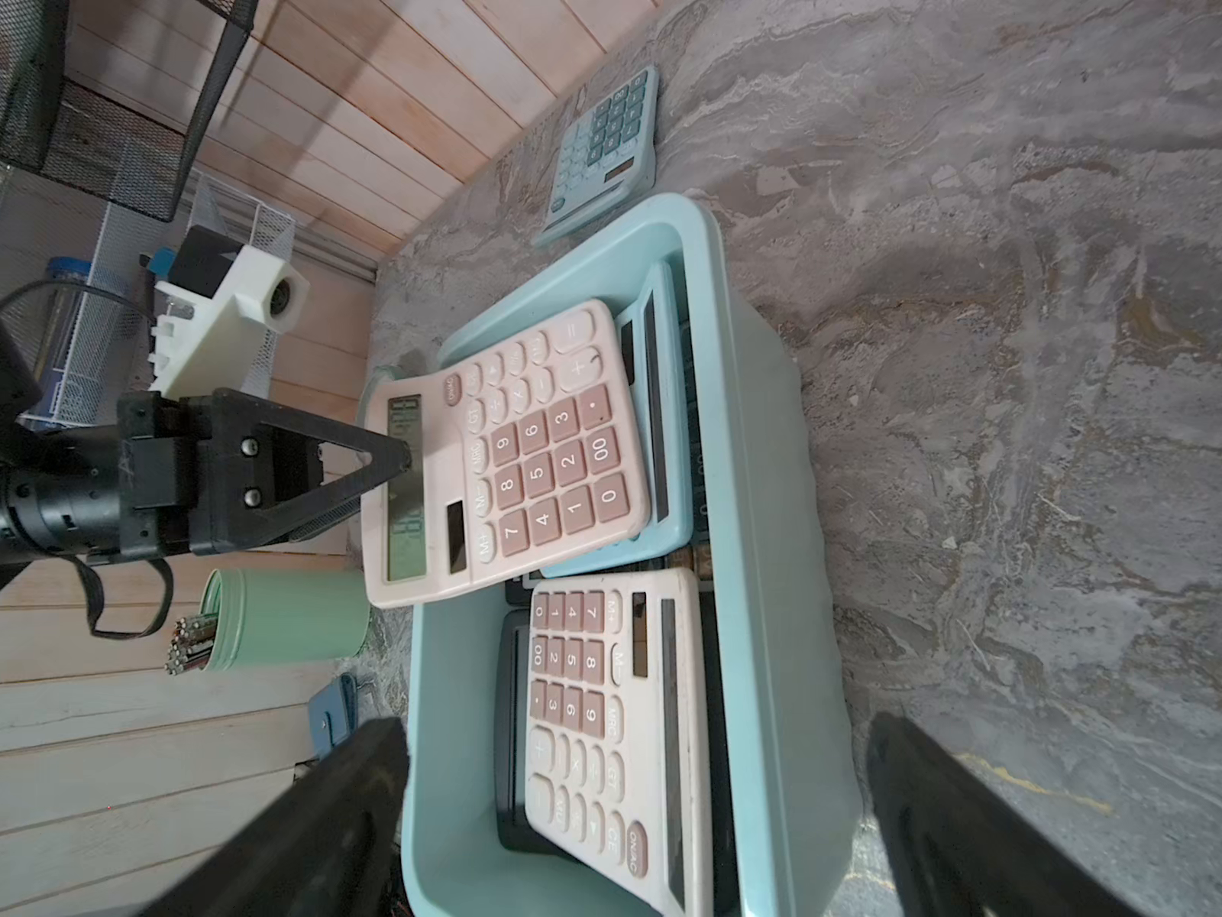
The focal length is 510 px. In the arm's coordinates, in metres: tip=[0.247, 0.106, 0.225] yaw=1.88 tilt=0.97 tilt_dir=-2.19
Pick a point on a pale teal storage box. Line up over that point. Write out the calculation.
Pale teal storage box: pixel (789, 886)
Where the gripper would land: (934, 652)
Error right in the picture: about -0.017 m
Error up in the picture: about -0.054 m
Picture right, in the arm's axes = (cos(yaw), sin(yaw)) = (cos(1.88), sin(1.88)) = (-0.304, 0.953)
Picture up, in the arm's axes = (-sin(yaw), cos(yaw)) = (-0.953, -0.304)
Move = error right * picture right + error up * picture up = -0.017 * (-0.304, 0.953) + (-0.054) * (-0.953, -0.304) = (0.057, 0.000) m
Goal = tip + move = (0.247, 0.106) + (0.057, 0.000) = (0.304, 0.106) m
Distance to move = sqrt(0.057^2 + 0.000^2) = 0.057 m
Lined up already (within 0.02 m)? 0.057 >= 0.02, so no
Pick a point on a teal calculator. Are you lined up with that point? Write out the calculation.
Teal calculator: pixel (647, 322)
Where the gripper would land: (934, 652)
Error right in the picture: about -0.071 m
Error up in the picture: about 0.138 m
Picture right, in the arm's axes = (cos(yaw), sin(yaw)) = (cos(1.88), sin(1.88)) = (-0.304, 0.953)
Picture up, in the arm's axes = (-sin(yaw), cos(yaw)) = (-0.953, -0.304)
Move = error right * picture right + error up * picture up = -0.071 * (-0.304, 0.953) + 0.138 * (-0.953, -0.304) = (-0.110, -0.110) m
Goal = tip + move = (0.247, 0.106) + (-0.110, -0.110) = (0.137, -0.004) m
Distance to move = sqrt((-0.110)^2 + (-0.110)^2) = 0.156 m
Lined up (within 0.02 m)? 0.156 >= 0.02, so no
